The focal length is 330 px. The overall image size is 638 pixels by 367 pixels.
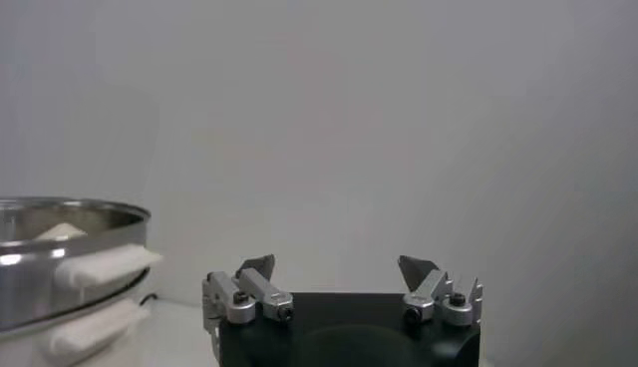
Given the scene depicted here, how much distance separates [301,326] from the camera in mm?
142

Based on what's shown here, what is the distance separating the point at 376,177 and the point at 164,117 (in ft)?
1.431

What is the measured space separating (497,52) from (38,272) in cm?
64.5

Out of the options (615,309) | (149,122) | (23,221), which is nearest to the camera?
(23,221)

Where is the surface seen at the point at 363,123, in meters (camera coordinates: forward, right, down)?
(0.569, 0.071, -0.107)

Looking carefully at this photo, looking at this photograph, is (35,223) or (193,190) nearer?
(35,223)

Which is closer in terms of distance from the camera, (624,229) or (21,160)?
(624,229)

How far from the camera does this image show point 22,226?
0.473 m

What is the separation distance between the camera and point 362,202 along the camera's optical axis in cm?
57.7

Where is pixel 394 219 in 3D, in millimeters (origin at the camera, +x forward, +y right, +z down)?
(569, 125, 61)

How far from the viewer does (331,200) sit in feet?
1.932

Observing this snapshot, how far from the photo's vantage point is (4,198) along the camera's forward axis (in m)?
0.475

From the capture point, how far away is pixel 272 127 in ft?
1.984

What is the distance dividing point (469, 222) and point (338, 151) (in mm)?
252

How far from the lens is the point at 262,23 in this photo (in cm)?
60.7

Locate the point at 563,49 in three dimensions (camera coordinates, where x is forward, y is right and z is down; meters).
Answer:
(0.499, 0.372, -0.209)

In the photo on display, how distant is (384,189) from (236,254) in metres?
0.307

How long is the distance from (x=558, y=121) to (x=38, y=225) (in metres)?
0.809

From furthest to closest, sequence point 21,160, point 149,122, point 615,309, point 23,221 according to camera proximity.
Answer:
point 21,160, point 149,122, point 615,309, point 23,221

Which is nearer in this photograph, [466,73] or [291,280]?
[466,73]

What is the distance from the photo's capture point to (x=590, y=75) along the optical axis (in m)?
0.495

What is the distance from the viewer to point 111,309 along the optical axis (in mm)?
334

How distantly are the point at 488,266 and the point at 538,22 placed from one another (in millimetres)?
397
